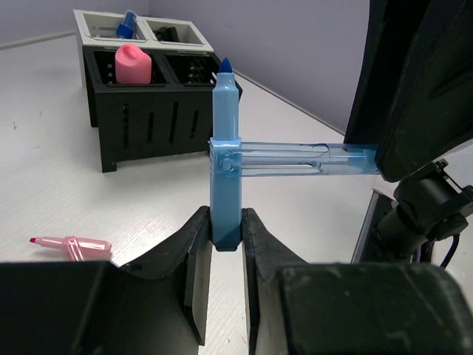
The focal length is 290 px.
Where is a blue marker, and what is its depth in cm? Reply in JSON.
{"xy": [225, 188], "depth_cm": 11.4}
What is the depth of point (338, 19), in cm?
59.8
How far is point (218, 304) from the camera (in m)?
0.117
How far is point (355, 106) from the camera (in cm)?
13.4
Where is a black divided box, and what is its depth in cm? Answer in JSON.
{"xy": [158, 118], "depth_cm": 37.2}
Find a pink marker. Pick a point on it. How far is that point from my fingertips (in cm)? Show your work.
Where the fingertips would meet: pixel (227, 213), depth ~ 14.9 cm
Pink marker: pixel (131, 61), depth ~ 34.0 cm
Forward = object depth - fingertip depth = 34.0 - 14.9 = 19.1 cm
Right of the fingertips ~ -12.0 cm
Down from the fingertips ~ -15.9 cm
Total distance = sqrt(forward**2 + right**2 + down**2) = sqrt(19.1**2 + (-12.0)**2 + (-15.9)**2) = 27.6 cm
